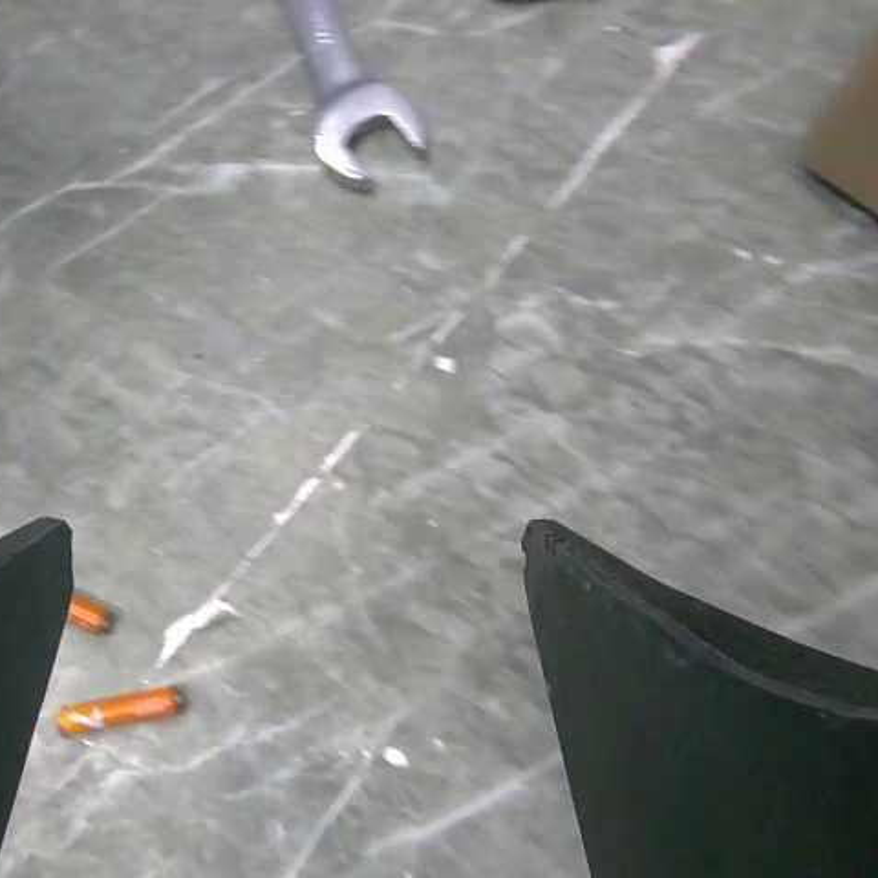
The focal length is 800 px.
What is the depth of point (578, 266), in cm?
30.6
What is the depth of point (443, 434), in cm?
29.6
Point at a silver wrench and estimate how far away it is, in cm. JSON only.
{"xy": [359, 101], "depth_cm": 32.1}
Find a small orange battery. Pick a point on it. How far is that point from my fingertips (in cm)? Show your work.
Where the fingertips would meet: at (292, 535), depth ≈ 14.9 cm
Small orange battery: at (150, 705), depth ≈ 27.8 cm
Forward = object depth − fingertip depth = 27.8 − 14.9 = 12.9 cm
Right of the fingertips ≈ -5.5 cm
Down from the fingertips ≈ 7.6 cm
Distance = √(forward² + right² + down²) = √(12.9² + (-5.5)² + 7.6²) = 16.0 cm
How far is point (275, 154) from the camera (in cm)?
32.9
